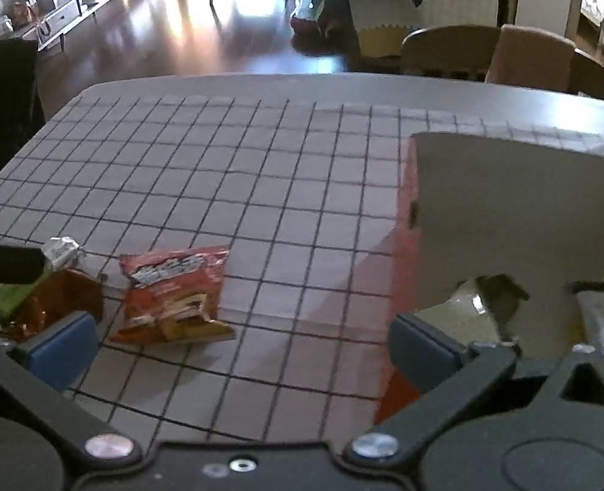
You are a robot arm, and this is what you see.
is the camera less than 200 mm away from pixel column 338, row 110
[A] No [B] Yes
[A] No
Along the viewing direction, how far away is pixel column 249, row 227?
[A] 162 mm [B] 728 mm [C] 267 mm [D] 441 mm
[D] 441 mm
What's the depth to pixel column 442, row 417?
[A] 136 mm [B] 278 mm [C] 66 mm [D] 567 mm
[C] 66 mm
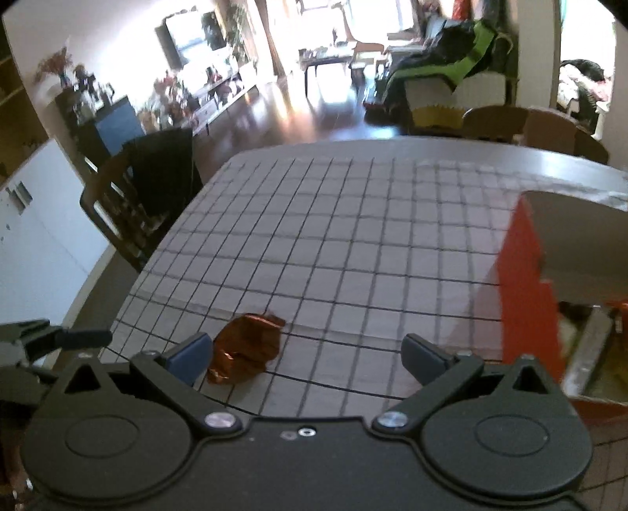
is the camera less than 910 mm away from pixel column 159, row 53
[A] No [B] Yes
[A] No
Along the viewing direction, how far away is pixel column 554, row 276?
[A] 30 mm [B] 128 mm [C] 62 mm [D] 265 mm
[D] 265 mm
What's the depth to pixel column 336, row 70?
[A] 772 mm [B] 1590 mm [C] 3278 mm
[C] 3278 mm
